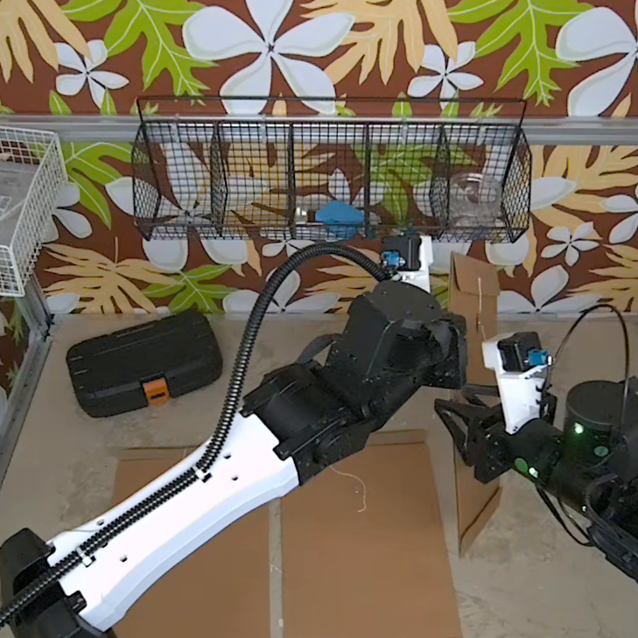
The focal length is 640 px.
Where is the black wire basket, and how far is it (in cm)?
(307, 171), 98.9 cm
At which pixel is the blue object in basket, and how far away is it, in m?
(341, 220), 0.953 m
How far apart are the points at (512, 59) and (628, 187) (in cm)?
32.5
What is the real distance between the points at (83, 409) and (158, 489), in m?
0.658
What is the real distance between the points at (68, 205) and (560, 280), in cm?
89.5
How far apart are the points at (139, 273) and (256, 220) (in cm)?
25.8
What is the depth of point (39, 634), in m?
0.420
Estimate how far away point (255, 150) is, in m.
0.961
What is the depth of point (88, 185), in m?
1.045
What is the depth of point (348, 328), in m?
0.498
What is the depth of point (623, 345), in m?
0.491
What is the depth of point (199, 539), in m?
0.473
